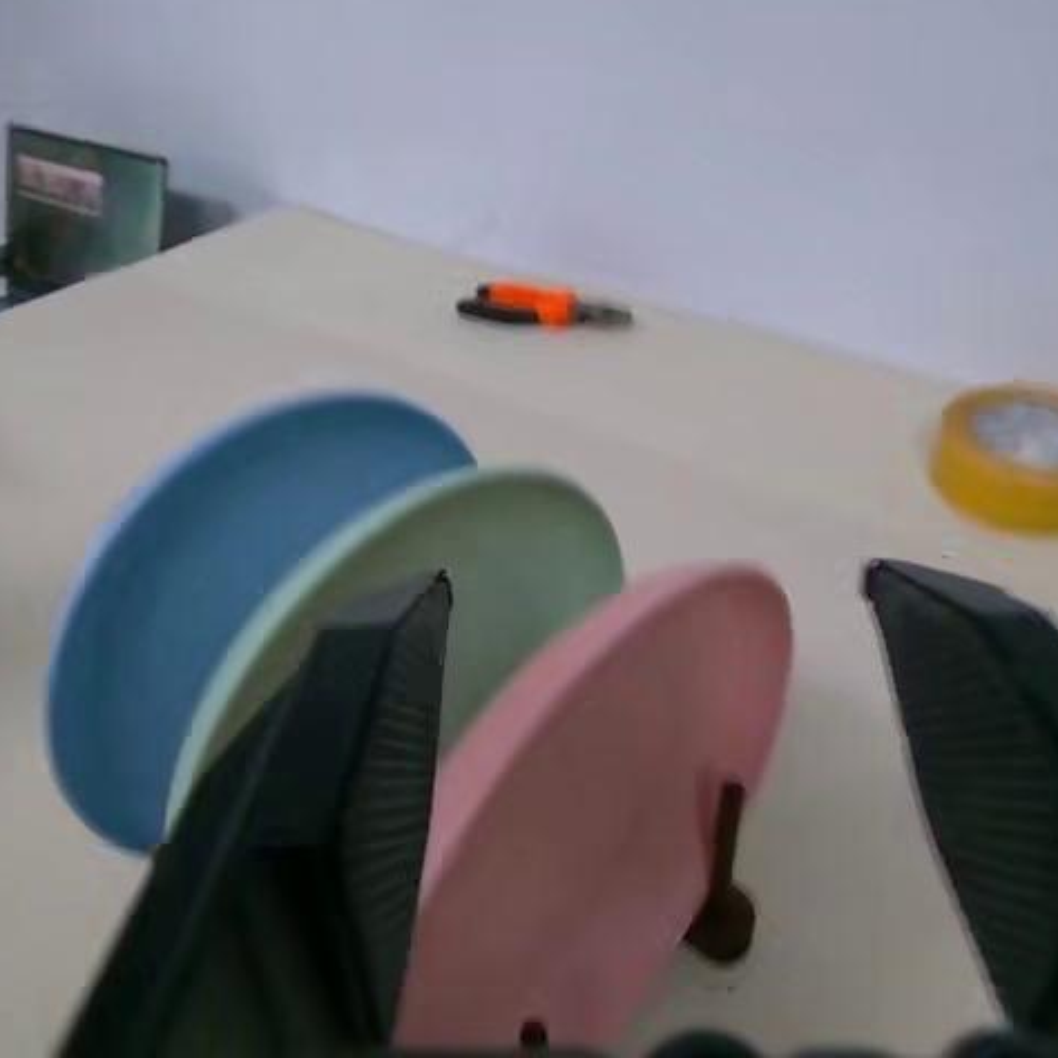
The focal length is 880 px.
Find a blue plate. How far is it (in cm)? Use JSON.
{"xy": [210, 534], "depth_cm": 28.1}
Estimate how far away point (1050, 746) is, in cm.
6.7
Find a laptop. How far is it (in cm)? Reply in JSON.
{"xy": [85, 199], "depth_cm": 108.2}
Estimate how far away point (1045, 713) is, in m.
0.07
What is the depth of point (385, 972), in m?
0.07
